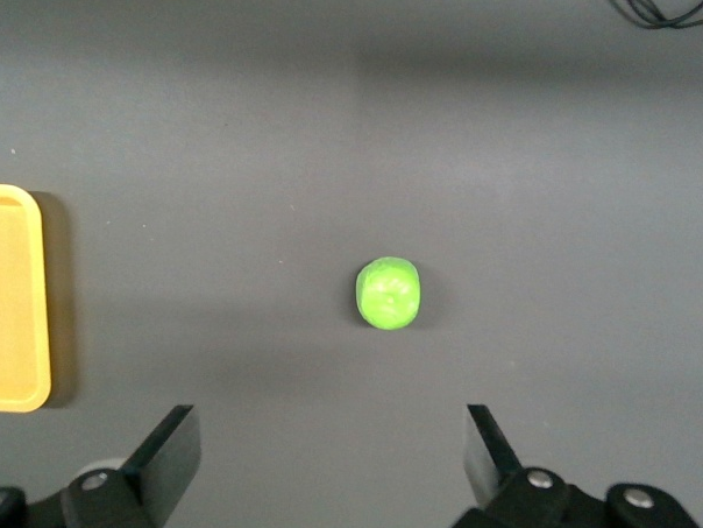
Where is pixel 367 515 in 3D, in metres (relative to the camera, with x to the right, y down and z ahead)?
(0.020, 0.314, 0.560)

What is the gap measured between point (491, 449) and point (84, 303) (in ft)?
1.800

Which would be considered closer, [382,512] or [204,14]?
[204,14]

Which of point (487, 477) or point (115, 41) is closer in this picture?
point (487, 477)

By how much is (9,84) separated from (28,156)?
0.266 feet

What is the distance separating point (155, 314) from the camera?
0.534 m

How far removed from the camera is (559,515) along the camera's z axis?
93mm

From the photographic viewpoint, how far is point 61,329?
0.541m

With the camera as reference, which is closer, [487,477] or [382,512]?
[487,477]

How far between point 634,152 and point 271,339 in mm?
459

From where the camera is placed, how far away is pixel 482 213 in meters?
0.503

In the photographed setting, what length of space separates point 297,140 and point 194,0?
0.611 ft

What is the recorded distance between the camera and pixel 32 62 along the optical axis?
1.641 ft

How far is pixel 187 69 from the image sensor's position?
1.623 feet

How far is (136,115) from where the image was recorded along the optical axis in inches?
19.82

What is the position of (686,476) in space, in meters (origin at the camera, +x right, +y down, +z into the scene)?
(0.402, 0.254, 0.536)

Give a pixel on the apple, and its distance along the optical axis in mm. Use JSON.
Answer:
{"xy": [388, 294], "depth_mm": 447}

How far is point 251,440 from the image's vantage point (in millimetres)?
552
